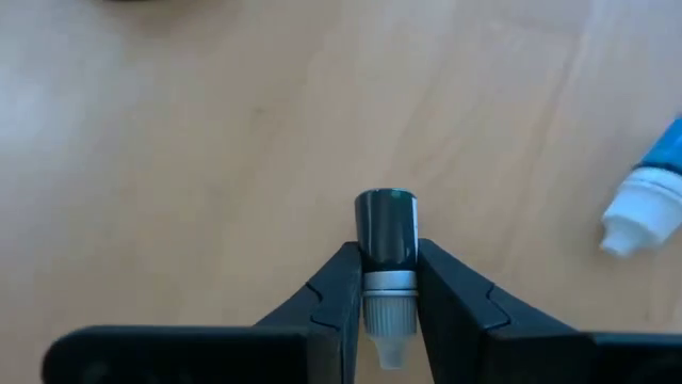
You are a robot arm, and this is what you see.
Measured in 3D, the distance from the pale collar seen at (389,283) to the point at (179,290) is 0.08 m.
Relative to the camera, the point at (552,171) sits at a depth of 0.11 m.
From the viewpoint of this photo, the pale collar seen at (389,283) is 0.09 m away.
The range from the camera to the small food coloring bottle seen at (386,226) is 0.10 m.
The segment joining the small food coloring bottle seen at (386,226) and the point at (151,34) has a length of 0.15 m.
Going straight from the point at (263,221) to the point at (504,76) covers 0.10 m.
